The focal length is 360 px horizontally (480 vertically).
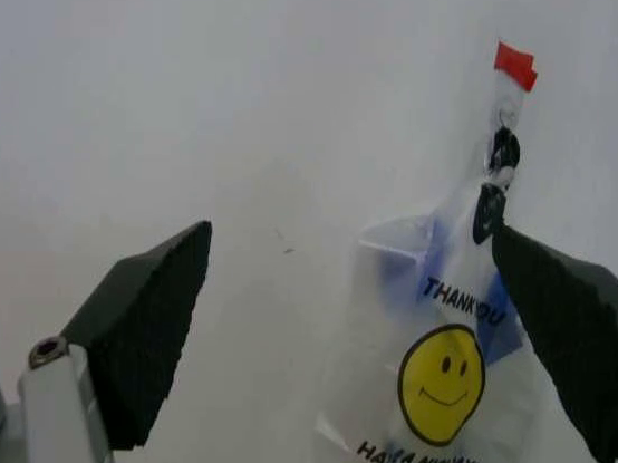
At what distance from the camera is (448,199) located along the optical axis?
0.456 meters

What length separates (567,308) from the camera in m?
0.086

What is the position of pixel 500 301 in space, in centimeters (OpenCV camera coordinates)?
(25.1, 6.9, 46.2)

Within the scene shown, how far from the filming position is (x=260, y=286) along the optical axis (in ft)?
1.475

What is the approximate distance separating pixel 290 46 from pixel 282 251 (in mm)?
182

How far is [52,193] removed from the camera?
1.366 ft

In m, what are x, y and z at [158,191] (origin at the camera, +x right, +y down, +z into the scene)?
(-0.174, -0.035, 0.426)

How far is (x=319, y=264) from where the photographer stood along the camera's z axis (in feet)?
1.488

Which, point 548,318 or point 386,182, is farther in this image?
point 386,182

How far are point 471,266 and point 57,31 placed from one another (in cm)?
51.3

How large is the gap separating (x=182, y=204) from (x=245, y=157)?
8.6 centimetres

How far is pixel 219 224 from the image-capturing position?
17.20 inches

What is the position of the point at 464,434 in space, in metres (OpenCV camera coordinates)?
(0.213, 0.207, 0.481)

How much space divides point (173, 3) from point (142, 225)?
191 millimetres

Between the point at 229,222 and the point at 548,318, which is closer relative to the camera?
the point at 548,318

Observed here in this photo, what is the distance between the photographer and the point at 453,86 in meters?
0.442

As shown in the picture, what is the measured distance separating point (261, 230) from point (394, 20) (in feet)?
0.808

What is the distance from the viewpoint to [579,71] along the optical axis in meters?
0.453

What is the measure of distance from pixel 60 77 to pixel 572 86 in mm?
618

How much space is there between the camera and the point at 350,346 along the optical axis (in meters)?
0.467

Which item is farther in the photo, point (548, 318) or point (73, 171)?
point (73, 171)
